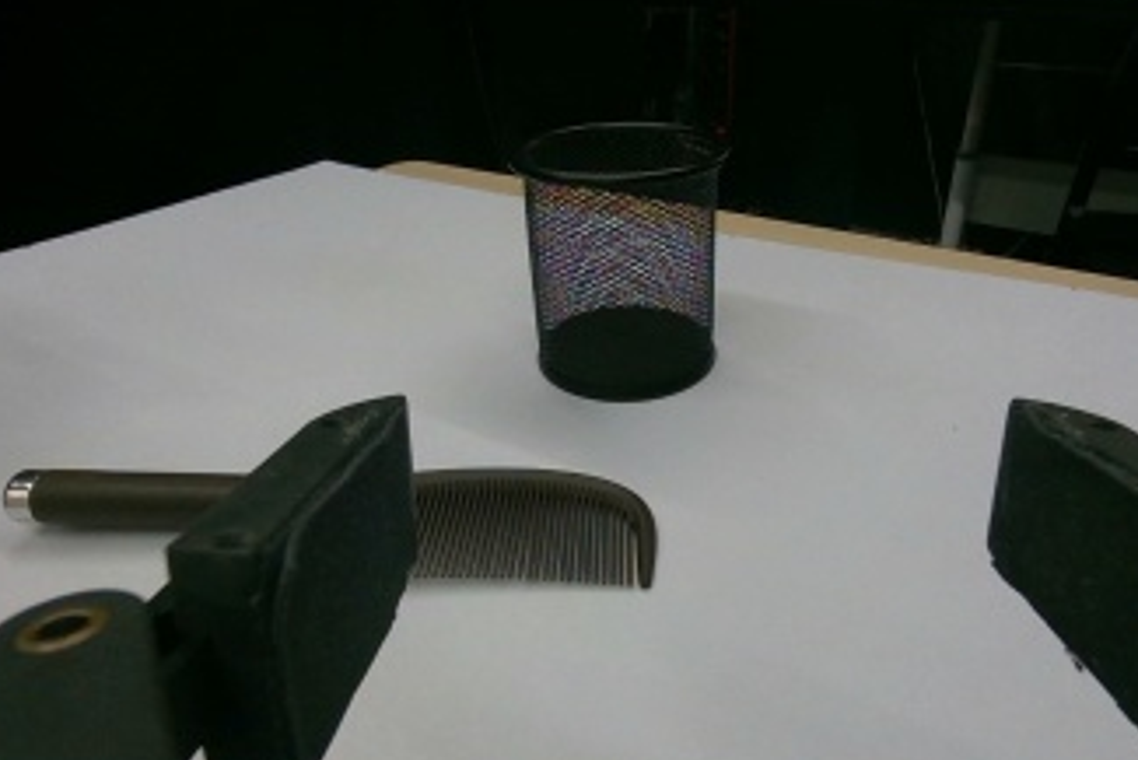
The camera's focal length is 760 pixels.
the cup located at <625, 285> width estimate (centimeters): 7.5
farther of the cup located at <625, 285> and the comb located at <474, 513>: cup
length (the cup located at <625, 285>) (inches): 5.0
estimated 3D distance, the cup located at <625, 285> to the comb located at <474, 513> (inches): 4.2
